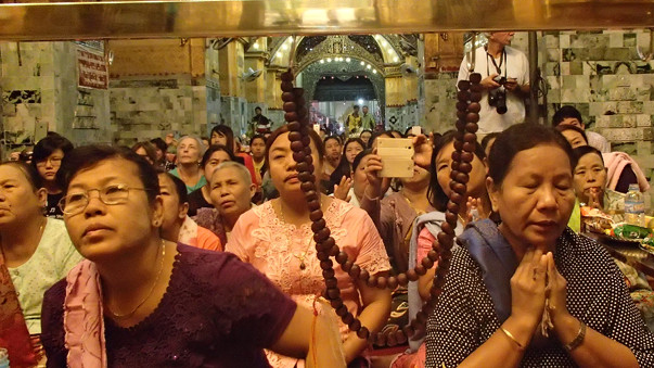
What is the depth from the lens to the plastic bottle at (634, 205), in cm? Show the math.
Edge pixels: (634, 184), (635, 225)
Real size parallel to the image plane ≈ 24.0 cm
Apparent size = √((635 - 634)² + (225 - 184)²) = 41 px
Focal length ≈ 640 px
Distance = focal length × real size / apparent size = 640 × 24.0 / 41 = 374.6 cm
